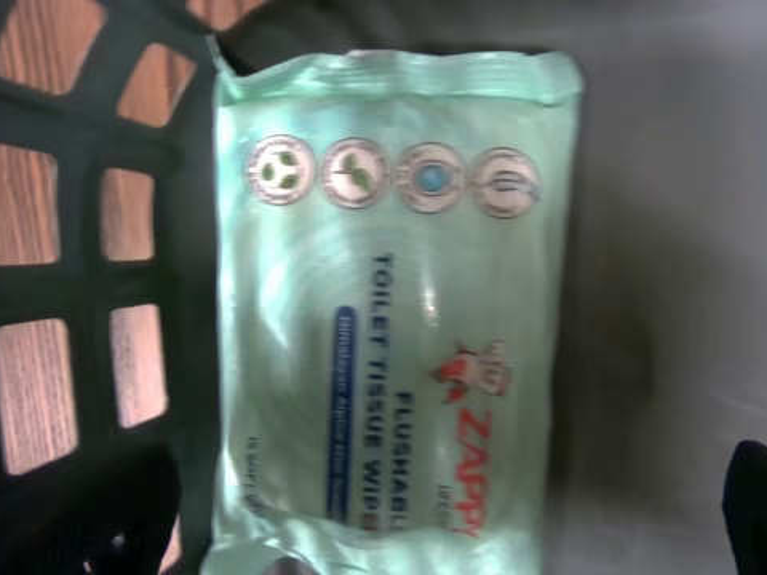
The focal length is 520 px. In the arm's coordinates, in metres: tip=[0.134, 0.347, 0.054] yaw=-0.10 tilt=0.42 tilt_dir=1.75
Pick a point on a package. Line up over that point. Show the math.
Package: at (397, 150)
Going straight down, the gripper lands at: (445, 450)
Offset right in the image ≈ -0.010 m
Offset up in the image ≈ 0.061 m
Image right, in the arm's axes = (cos(yaw), sin(yaw)) = (cos(-0.10), sin(-0.10)) = (0.995, -0.100)
Image up, in the arm's axes = (-sin(yaw), cos(yaw)) = (0.100, 0.995)
Move = offset right × image right + offset up × image up = -0.010 × (0.995, -0.100) + 0.061 × (0.100, 0.995) = (-0.004, 0.062) m
New position = tip + move = (0.134, 0.347) + (-0.004, 0.062) = (0.130, 0.409) m
Distance to move = √((-0.004)² + 0.062²) = 0.062 m
Lined up already (within 0.02 m)? 0.062 ≥ 0.02, so no
